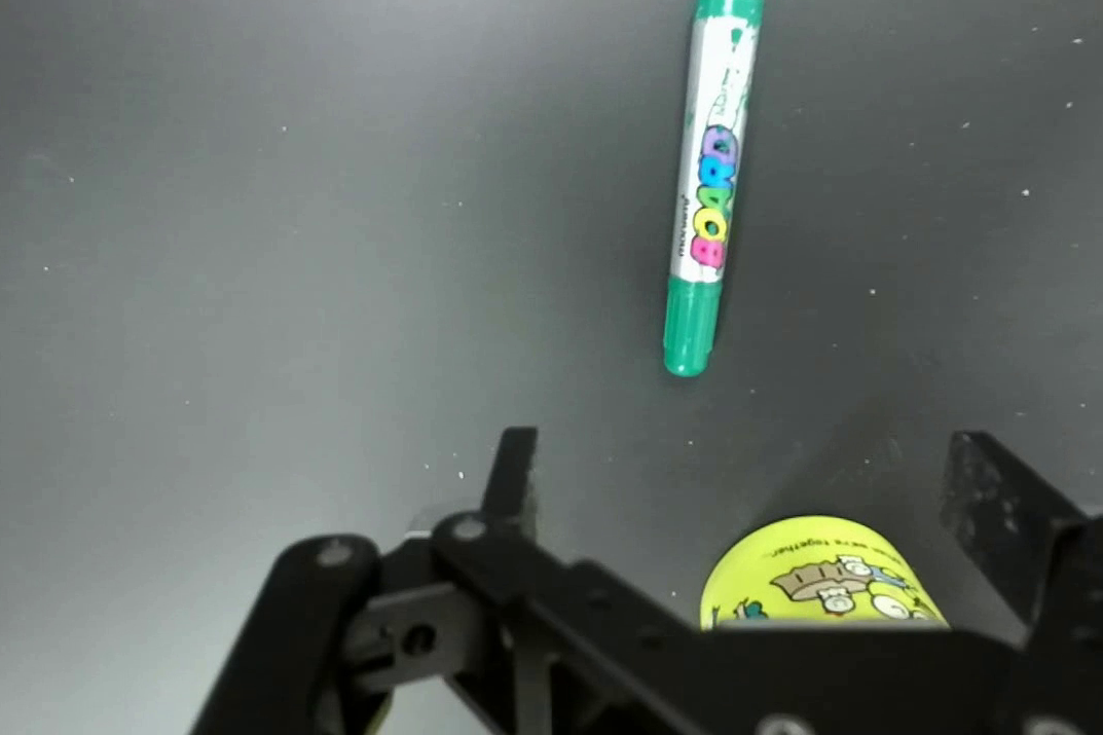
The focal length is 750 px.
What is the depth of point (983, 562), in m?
0.145
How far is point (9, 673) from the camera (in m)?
0.306
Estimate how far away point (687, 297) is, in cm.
24.0
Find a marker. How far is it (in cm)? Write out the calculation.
Location: (708, 130)
Edge pixels: (679, 179), (736, 187)
Size in the image = sqrt((736 - 679)^2 + (187 - 179)^2) = 58 px
Real size ≈ 1.7 cm
Depth = focal length * real size / size in the image = 750 * 1.7 / 58 = 22.0 cm
